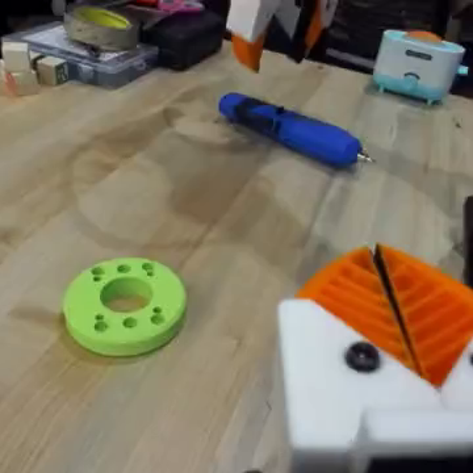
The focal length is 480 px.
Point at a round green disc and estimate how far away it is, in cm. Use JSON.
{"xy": [126, 294], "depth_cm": 37.6}
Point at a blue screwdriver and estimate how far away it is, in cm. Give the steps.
Position in the image: (317, 138)
Edges: (219, 100), (371, 161)
Size in the image = √((371 − 219)² + (161 − 100)²) = 164 px
Actual size ≈ 21.7 cm
Depth = focal length × actual size / size in the image = 480 × 21.7 / 164 = 63.5 cm
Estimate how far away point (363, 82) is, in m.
0.87
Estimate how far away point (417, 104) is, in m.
0.81
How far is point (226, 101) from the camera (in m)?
0.64
